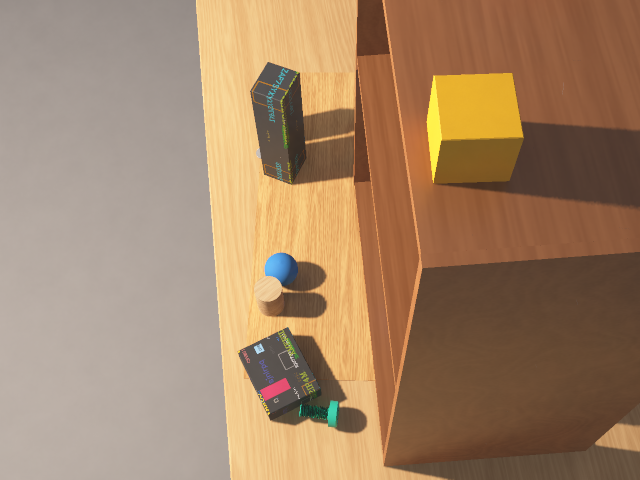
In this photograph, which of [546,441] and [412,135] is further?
[546,441]

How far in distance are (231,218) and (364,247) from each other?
0.608ft

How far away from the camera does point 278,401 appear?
0.93 metres

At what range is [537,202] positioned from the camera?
1.570ft

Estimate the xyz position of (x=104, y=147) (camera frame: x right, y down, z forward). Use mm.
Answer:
(-545, -234, 2026)

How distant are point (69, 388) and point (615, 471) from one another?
3.945 ft

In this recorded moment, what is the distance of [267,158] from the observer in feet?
3.50

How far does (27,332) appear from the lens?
5.893 feet

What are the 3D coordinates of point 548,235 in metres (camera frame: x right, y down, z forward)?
(0.133, -0.003, 0.468)

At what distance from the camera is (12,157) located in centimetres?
201.9

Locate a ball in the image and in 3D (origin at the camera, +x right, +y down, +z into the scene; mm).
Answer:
(282,268), at (-47, 35, 998)

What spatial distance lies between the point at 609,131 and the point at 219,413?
133.3 centimetres

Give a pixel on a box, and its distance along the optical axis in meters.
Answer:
(279, 122), 0.980 meters

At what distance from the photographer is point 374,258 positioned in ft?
3.40

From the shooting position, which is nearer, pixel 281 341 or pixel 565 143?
pixel 565 143

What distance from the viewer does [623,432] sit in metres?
0.93

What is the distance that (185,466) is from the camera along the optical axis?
5.406 feet

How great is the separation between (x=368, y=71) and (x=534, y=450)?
0.46 metres
